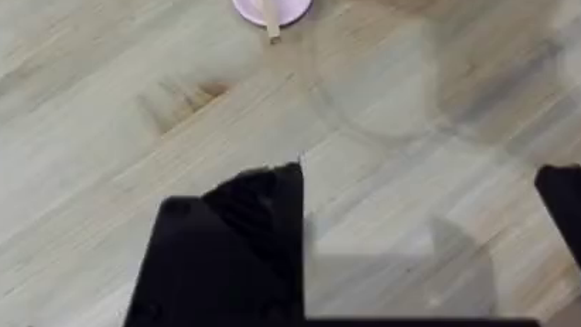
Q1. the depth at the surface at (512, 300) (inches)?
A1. It's 16.9in away.

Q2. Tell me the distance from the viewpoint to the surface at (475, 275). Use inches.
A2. I'd estimate 17.1in.

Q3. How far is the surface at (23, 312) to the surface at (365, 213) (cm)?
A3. My estimate is 29.7cm.

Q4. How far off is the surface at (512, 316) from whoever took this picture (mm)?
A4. The depth is 429mm.

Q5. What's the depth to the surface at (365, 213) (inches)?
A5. About 17.7in from the camera.

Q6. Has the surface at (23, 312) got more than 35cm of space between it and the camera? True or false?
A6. true

